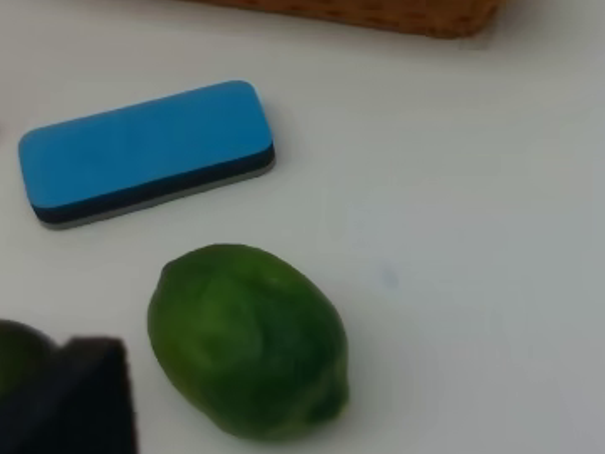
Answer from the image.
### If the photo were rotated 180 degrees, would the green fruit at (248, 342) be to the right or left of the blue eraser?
left

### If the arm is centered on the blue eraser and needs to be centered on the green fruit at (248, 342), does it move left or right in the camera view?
right

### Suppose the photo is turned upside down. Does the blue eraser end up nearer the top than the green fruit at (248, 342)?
no

